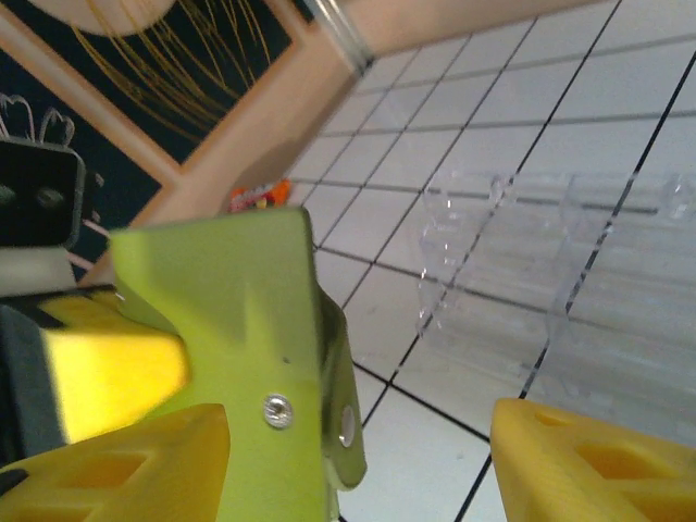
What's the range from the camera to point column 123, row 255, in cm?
13.8 cm
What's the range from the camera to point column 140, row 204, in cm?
65.8 cm
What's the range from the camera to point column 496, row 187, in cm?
41.2 cm
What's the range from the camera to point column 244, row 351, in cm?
12.2 cm
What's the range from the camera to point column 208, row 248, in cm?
12.2 cm
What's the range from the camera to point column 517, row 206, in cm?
38.3 cm
